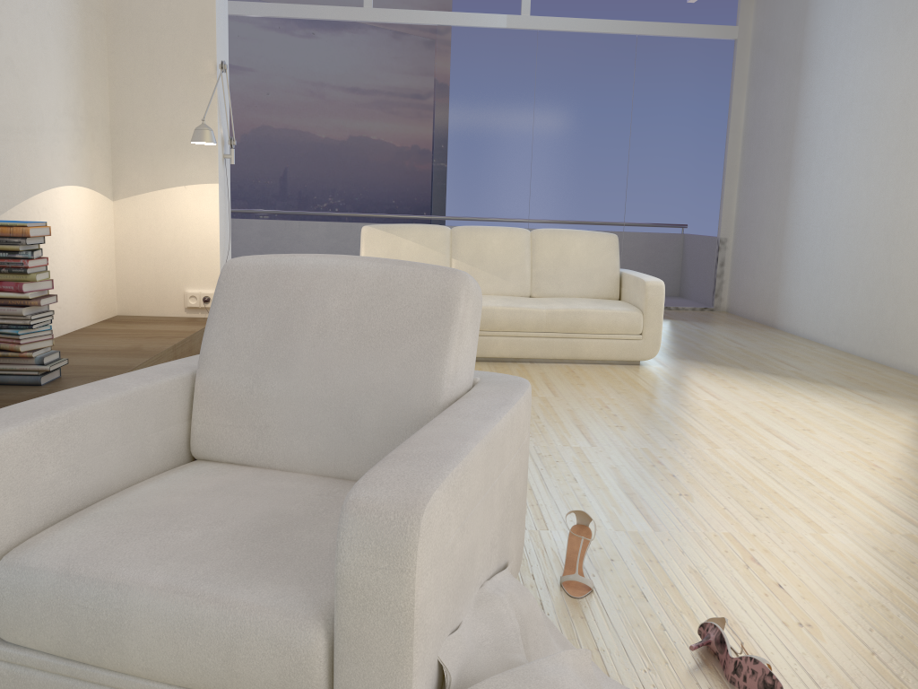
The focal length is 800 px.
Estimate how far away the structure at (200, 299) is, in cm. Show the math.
Edge pixels: (184, 295), (213, 295)
True size ≈ 20.5 cm
Size in pixels = 213 - 184 = 29 px
Depth = focal length · true size / size in pixels = 800 · 20.5 / 29 = 565.5 cm
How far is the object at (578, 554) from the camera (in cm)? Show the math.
Edge pixels: (578, 510), (576, 598)
True size ≈ 23.9 cm
Size in pixels = √((578 - 576)² + (598 - 510)²) = 88 px
Depth = focal length · true size / size in pixels = 800 · 23.9 / 88 = 217.3 cm
